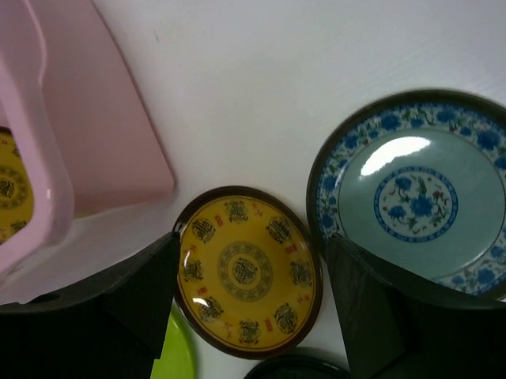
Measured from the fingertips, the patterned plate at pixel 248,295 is 14.8 cm away.
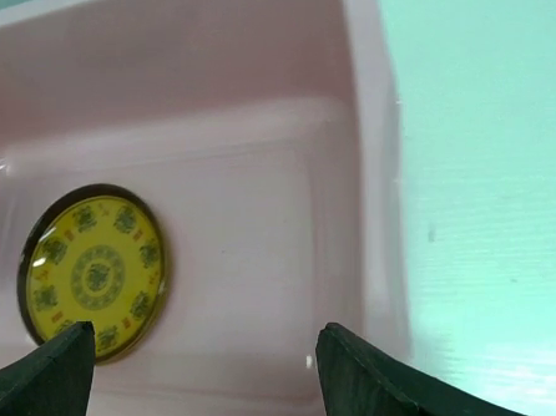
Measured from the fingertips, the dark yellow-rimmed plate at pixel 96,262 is 28.7 cm away.
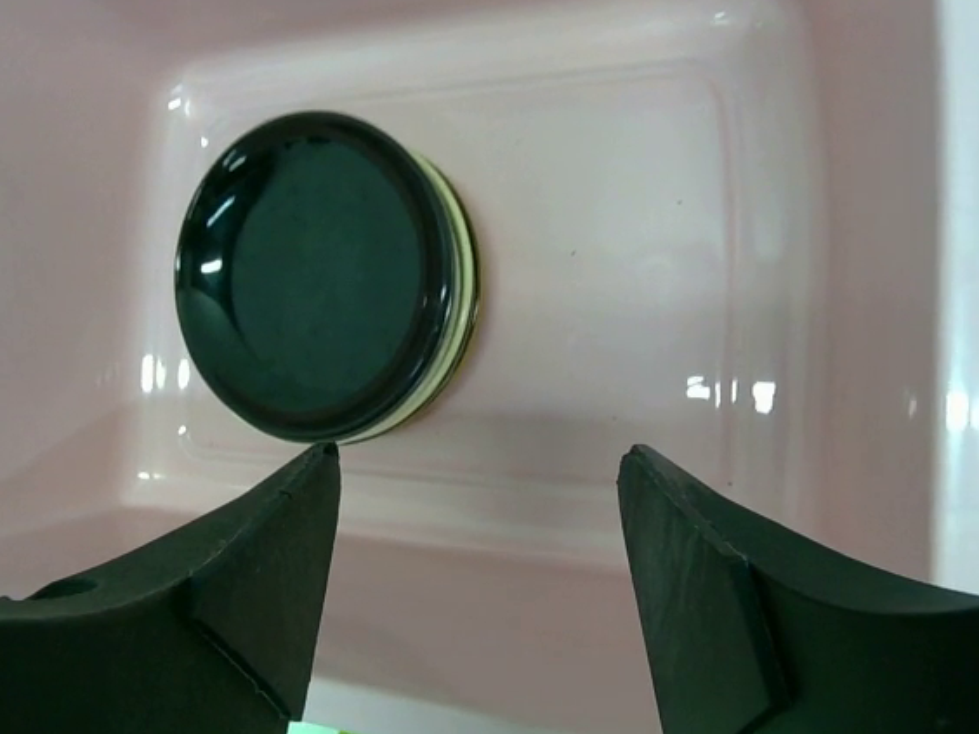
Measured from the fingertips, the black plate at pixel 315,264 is 20.0 cm away.
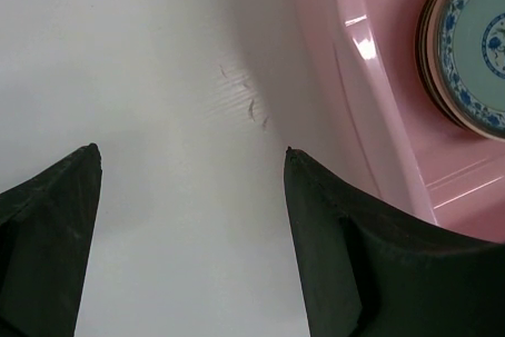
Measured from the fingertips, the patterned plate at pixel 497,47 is 30.0 cm away.
